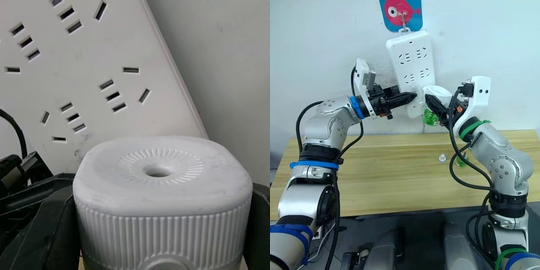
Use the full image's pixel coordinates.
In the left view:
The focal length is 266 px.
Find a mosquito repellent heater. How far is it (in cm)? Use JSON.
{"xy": [161, 206], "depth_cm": 6.7}
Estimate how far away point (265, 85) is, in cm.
18.2
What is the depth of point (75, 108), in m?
0.147
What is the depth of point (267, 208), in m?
0.074
